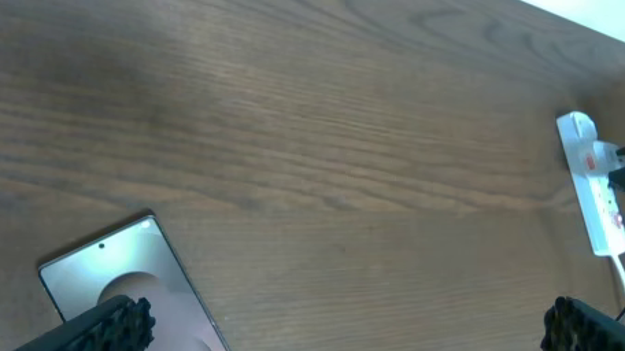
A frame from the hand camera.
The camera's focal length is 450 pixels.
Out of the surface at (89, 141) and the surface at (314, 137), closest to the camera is the surface at (89, 141).
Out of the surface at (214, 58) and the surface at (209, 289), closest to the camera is the surface at (209, 289).
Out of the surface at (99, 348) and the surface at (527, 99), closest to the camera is the surface at (99, 348).
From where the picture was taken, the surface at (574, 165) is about 601 millimetres away.
